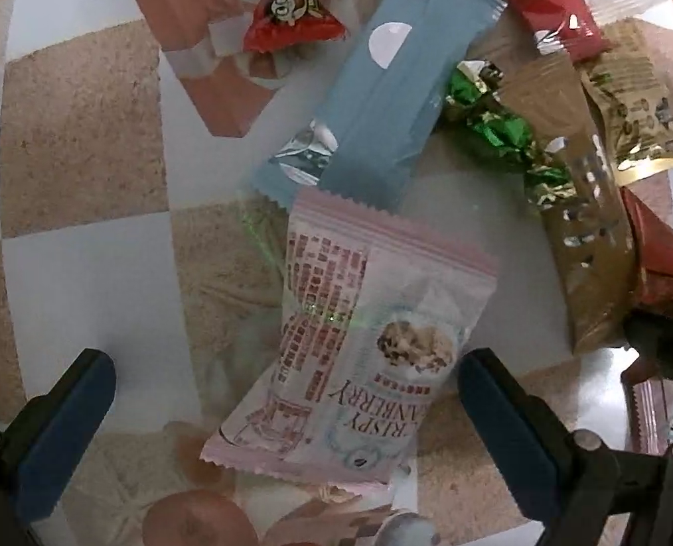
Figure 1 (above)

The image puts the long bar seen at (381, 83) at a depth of 0.118 m.
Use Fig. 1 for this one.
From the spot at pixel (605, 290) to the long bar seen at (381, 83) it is 0.109 m.
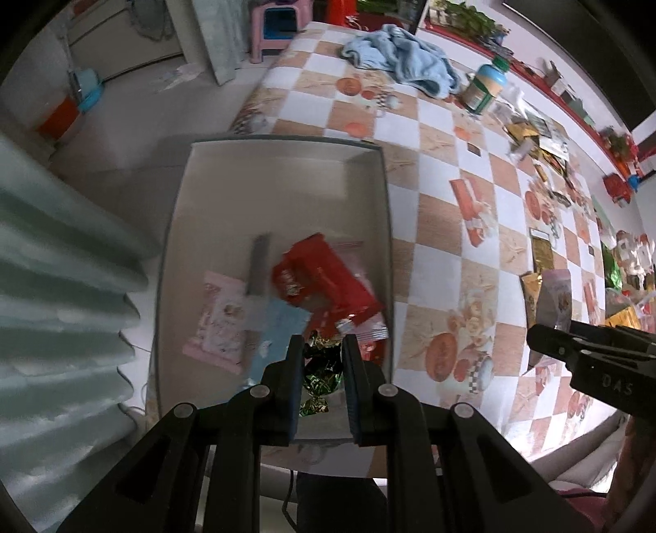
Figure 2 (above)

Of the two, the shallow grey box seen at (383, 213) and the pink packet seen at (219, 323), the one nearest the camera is the pink packet.
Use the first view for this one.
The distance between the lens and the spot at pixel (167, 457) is 0.124 m.
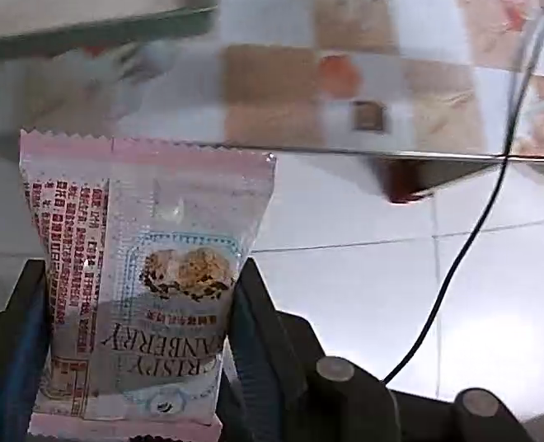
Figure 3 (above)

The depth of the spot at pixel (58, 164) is 0.091 m.
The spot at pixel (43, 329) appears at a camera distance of 0.098 m.
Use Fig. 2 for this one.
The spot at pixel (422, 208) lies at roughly 0.257 m from the camera.
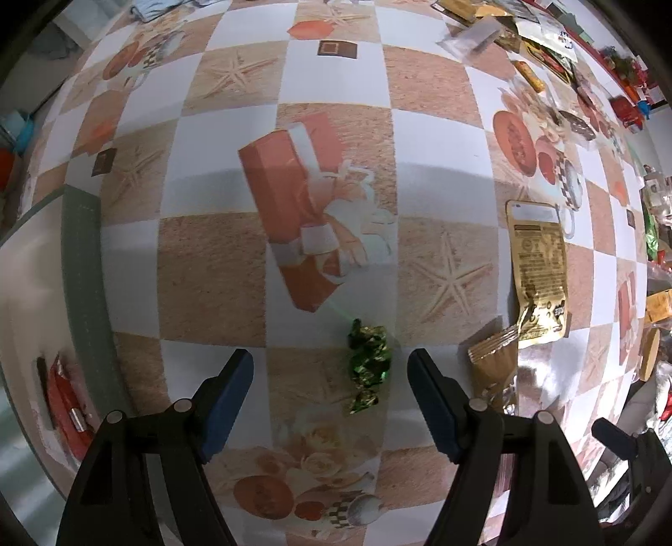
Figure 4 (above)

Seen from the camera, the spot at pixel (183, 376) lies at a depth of 0.113 m.
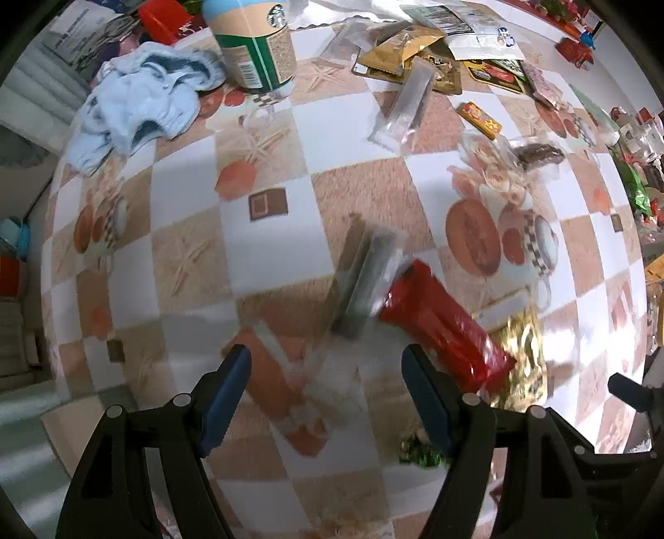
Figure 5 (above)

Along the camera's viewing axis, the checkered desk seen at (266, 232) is 0.146 m out.
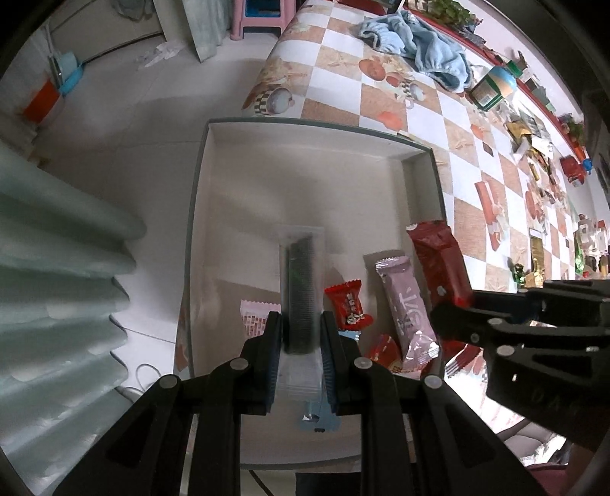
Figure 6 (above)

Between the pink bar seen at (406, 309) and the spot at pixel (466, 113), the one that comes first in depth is the pink bar seen at (406, 309).
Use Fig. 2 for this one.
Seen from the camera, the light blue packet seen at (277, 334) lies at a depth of 0.202 m.
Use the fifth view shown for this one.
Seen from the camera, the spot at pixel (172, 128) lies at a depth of 0.139 m.
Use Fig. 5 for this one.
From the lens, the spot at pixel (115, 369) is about 0.147 m away.
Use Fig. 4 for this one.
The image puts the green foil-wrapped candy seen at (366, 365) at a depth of 0.111 m.
